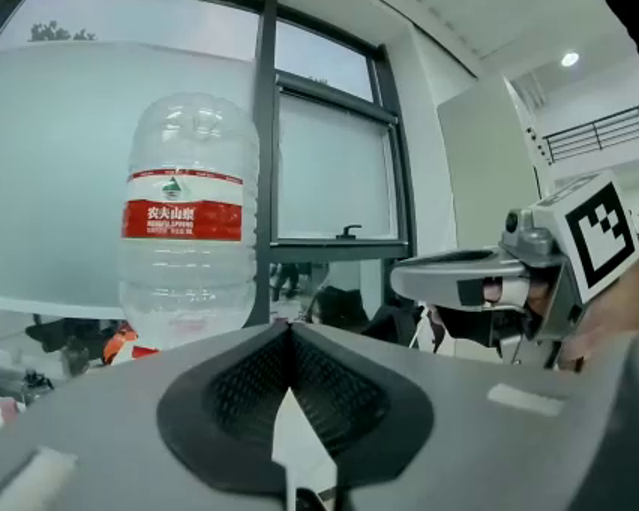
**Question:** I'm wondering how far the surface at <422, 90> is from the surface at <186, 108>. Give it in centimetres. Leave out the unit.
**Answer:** 145.4

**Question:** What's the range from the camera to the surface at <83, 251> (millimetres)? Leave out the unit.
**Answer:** 554

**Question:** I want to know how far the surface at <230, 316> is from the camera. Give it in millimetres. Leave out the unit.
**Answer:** 328

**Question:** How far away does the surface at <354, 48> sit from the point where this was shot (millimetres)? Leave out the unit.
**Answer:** 1213

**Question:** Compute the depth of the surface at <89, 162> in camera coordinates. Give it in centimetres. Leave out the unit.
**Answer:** 52.9

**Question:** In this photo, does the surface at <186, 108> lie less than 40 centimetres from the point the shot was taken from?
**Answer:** Yes.

